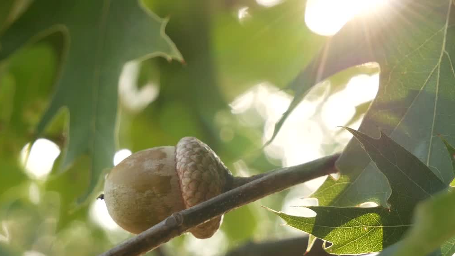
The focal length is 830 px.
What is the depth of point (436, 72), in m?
0.173
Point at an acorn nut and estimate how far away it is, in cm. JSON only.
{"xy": [165, 186], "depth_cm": 16.3}
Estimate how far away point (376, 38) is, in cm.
18.8
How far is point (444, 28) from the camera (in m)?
0.178
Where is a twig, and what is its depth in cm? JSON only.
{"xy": [153, 240], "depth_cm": 14.0}
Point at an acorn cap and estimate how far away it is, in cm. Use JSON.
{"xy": [200, 179], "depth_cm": 16.1}
